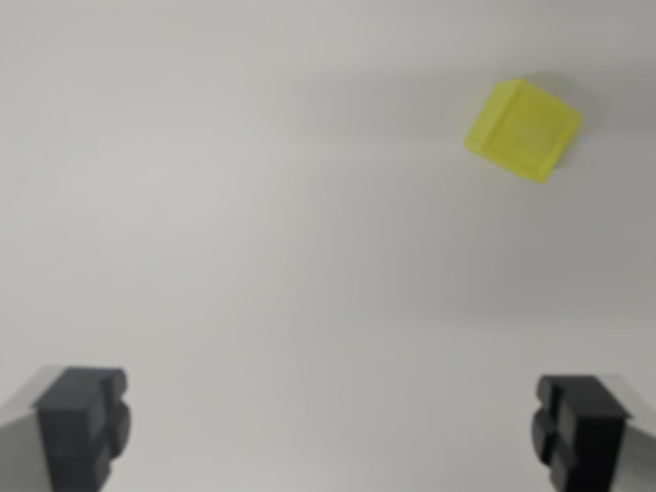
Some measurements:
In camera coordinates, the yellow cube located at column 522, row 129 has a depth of 36.1 cm.
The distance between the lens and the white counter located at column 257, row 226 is 43.4 cm.
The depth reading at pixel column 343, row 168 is 42.2 cm.
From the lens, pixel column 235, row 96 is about 40.9 cm away.
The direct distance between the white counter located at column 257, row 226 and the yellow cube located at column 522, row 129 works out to 21.7 cm.
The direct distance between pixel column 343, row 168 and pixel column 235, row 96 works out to 10.2 cm.
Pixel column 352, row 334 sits 45.8 cm from the camera.
